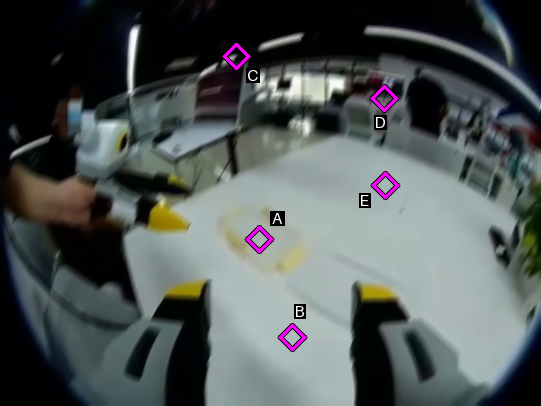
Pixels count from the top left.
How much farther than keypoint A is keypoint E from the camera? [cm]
15.9 cm

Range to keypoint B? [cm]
19.4 cm

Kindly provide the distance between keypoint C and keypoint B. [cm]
617.0 cm

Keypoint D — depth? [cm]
221.0 cm

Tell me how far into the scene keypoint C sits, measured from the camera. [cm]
394.3 cm

